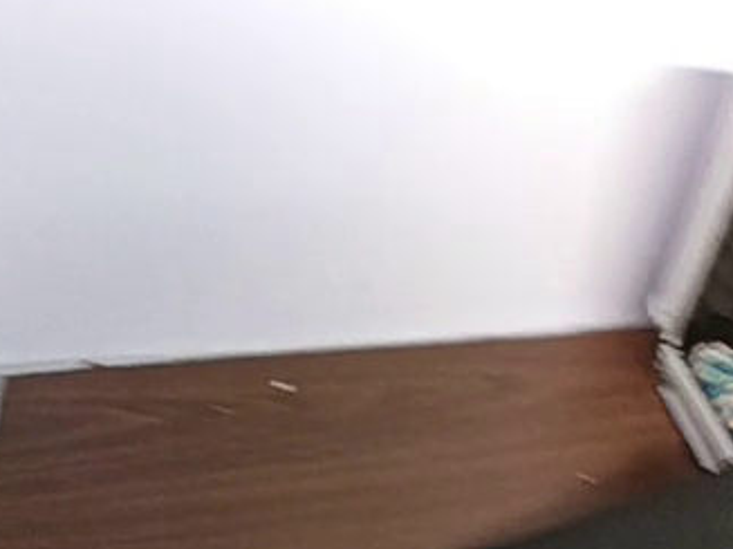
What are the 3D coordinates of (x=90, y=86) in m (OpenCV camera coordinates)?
(-0.153, -0.110, 0.399)

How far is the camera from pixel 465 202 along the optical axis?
0.485 meters

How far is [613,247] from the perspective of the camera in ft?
1.715

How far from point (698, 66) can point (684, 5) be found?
4.5cm

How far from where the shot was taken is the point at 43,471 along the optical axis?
426 mm

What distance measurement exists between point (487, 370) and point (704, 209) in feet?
0.605

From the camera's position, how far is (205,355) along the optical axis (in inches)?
20.28

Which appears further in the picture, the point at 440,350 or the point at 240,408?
the point at 440,350

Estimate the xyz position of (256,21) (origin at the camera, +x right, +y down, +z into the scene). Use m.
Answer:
(-0.058, -0.139, 0.394)

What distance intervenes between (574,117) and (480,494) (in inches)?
9.39

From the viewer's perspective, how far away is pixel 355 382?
50.0 centimetres

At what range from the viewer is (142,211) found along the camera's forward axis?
17.87 inches

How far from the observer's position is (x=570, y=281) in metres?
0.536

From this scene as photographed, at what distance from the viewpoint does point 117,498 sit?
1.359 feet

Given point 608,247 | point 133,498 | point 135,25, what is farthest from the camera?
point 608,247

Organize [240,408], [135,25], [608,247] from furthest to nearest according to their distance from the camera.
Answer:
1. [608,247]
2. [240,408]
3. [135,25]

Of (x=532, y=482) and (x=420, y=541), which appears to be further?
(x=532, y=482)

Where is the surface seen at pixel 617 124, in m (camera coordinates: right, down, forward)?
(0.160, -0.099, 0.463)

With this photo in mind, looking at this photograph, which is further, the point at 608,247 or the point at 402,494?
the point at 608,247

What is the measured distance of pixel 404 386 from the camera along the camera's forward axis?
49.9 centimetres

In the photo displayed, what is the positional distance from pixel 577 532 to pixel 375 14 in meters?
0.302

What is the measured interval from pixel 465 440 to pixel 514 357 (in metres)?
0.089

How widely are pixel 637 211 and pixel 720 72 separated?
0.115 metres
